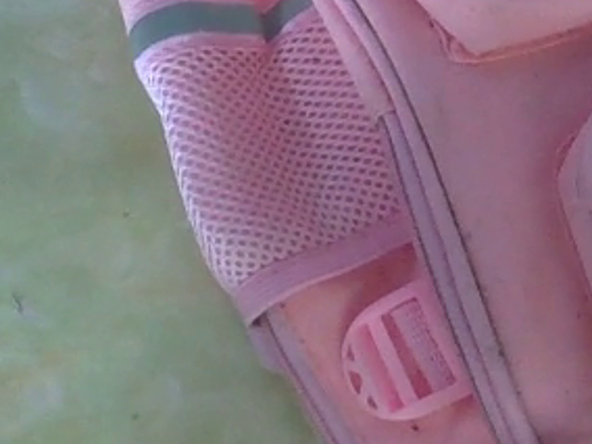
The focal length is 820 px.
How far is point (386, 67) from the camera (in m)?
0.205
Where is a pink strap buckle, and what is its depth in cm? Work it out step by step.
Pixel: (399, 351)
Edges: (377, 300), (420, 415)
Apparent span = √((420 − 377)² + (415 − 300)²) = 123 px
Physical span ≈ 3.3 cm
Distance = focal length × physical span ÷ apparent span = 820 × 3.3 ÷ 123 = 22.0 cm
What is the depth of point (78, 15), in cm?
28.7
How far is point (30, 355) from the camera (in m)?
0.258
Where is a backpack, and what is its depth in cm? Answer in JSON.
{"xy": [576, 76], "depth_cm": 20.1}
